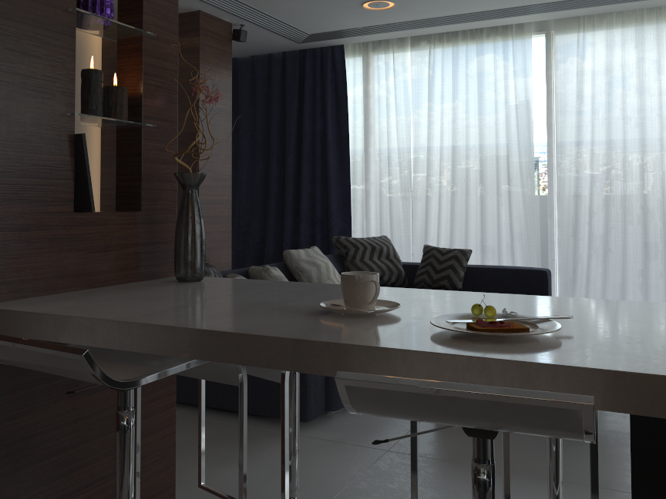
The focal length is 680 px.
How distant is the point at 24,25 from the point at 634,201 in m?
5.01

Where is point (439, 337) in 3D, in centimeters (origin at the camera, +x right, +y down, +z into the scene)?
(19, 16, 125)

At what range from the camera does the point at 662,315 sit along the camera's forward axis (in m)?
1.50

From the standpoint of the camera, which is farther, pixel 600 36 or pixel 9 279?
pixel 600 36

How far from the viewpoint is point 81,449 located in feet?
6.41

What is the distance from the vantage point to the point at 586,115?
221 inches

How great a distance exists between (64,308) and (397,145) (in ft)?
16.6

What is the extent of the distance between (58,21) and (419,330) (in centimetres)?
129

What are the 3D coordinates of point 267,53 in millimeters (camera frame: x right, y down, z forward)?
(-666, -2004, 6796)

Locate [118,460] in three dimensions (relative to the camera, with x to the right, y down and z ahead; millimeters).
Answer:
(-474, 462, 1548)

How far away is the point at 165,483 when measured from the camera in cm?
229

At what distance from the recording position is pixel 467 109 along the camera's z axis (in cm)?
605

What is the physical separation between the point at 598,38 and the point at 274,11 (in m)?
2.69

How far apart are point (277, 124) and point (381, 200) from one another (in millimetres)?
1355

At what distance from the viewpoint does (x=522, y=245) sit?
235 inches

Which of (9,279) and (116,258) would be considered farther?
(116,258)

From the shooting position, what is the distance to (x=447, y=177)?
623 cm

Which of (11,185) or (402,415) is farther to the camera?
(11,185)

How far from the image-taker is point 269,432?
309cm

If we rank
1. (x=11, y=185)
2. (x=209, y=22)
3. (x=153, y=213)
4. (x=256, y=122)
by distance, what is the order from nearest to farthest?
(x=11, y=185)
(x=153, y=213)
(x=209, y=22)
(x=256, y=122)

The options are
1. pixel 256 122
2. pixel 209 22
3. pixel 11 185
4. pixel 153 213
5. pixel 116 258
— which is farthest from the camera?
pixel 256 122

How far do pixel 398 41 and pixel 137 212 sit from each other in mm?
4746

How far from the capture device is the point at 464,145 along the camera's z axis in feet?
20.1
